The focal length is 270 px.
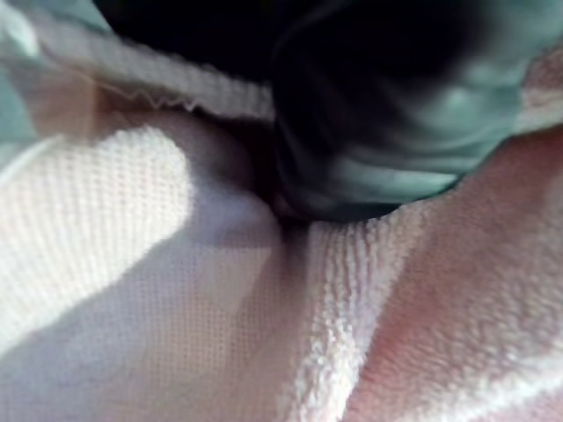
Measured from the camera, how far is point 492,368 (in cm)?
8.1

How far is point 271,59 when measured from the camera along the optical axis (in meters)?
0.067

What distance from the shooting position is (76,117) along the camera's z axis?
8.9cm

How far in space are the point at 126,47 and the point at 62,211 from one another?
50 mm

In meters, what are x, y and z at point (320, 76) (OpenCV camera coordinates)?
(0.008, -0.035, 0.065)

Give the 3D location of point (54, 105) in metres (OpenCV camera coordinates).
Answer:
(-0.083, -0.041, 0.093)

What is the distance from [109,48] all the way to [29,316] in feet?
0.282

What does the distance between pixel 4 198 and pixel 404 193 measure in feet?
0.356

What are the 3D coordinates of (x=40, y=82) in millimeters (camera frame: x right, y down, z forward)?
(-89, -50, 94)

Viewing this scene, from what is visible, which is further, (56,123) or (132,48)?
(56,123)

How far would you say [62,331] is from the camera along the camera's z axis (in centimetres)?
9.0

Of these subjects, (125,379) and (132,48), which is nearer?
(132,48)

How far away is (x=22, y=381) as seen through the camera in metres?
0.088

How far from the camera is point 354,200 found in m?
0.066

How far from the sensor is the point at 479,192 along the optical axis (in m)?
0.074

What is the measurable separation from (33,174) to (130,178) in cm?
3.2

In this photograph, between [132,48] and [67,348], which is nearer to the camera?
[132,48]

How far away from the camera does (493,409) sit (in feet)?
0.260

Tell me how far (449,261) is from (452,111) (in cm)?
4.4

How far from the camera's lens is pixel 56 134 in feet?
0.283
